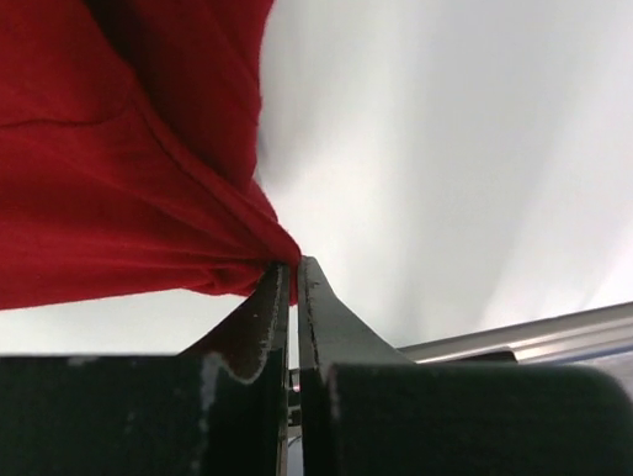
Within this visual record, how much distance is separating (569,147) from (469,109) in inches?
2.54

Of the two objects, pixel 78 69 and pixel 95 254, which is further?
pixel 95 254

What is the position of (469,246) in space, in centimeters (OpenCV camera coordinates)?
(8.4, 0.4, 25.4)

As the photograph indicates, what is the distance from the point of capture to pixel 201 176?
0.155 metres

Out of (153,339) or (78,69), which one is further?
(153,339)

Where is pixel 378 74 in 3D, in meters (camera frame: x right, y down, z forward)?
(0.022, -0.057, 0.159)

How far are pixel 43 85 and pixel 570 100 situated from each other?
19.3 cm

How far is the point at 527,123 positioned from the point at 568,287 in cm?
18.5

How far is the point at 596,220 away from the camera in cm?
26.5

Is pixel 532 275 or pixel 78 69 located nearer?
pixel 78 69

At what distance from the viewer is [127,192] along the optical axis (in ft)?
0.528

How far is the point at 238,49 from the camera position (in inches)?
5.33

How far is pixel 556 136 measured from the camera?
7.96 inches

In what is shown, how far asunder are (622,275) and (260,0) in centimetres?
32.8

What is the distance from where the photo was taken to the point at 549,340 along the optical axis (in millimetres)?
389

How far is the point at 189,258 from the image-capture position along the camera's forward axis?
0.585ft

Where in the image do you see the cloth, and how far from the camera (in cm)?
(54, 143), 14.2 cm

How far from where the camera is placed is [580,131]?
0.204 meters
